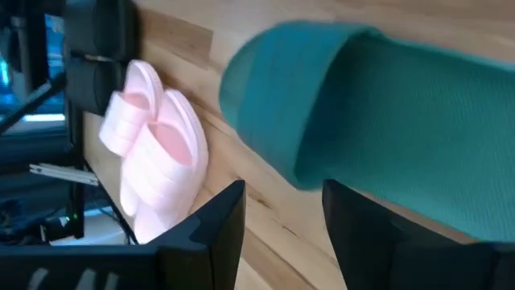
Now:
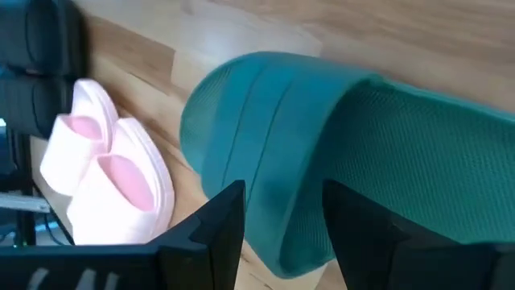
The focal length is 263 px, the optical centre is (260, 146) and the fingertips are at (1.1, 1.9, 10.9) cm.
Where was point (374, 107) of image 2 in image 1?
[374, 58]
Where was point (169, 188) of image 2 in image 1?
[204, 147]
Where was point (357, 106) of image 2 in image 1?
[359, 57]
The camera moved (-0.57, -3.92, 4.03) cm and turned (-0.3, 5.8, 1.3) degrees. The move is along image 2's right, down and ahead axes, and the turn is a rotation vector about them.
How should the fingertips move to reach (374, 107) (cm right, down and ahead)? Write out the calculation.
In image 1: (374, 58)
Lens distortion: small
Corrected for the turn = (374, 58) rotated by (0.3, -5.8, -1.3) degrees = (342, 58)
Disparity in y = 58 − 107 = -49 px
Pixels from centre = 58 − 146 = -88 px
Depth = (focal length × move down − pixels from centre × move ahead) / disparity = (263 × (-3.92) − (-88) × 4.03) / (-49) = (-1030.96 − (-354.64)) / (-49) = -676.32 / (-49) = 13.8 cm
Right of the camera = (x − centre x) × depth / focal length = (374 − 260) × 13.8 / 263 = 6.0 cm
Down from the camera = (y − centre y) × depth / focal length = (107 − 146) × 13.8 / 263 = -2.0 cm
Offset = (right, down, depth) − fingertips = (6.0, -2.0, 13.8) − (1.1, 1.9, 10.9) = (4.9, -3.9, 2.9) cm
Between the fingers? no
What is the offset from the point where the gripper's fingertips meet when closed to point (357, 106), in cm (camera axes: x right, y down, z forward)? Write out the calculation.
In image 1: (359, 57)
Lens distortion: small
Corrected for the turn = (359, 57) rotated by (0.3, -5.8, -1.3) degrees = (328, 56)
Disparity in y = 56 − 106 = -50 px
Pixels from centre = 56 − 146 = -90 px
Depth = (focal length × move down − pixels from centre × move ahead) / disparity = (263 × (-3.92) − (-90) × 4.03) / (-50) = (-1030.96 − (-362.7)) / (-50) = -668.26 / (-50) = 13.4 cm
Right of the camera = (x − centre x) × depth / focal length = (357 − 260) × 13.4 / 263 = 4.9 cm
Down from the camera = (y − centre y) × depth / focal length = (106 − 146) × 13.4 / 263 = -2.0 cm
Offset = (right, down, depth) − fingertips = (4.9, -2.0, 13.4) − (1.1, 1.9, 10.9) = (3.8, -3.9, 2.5) cm
Between the fingers? no
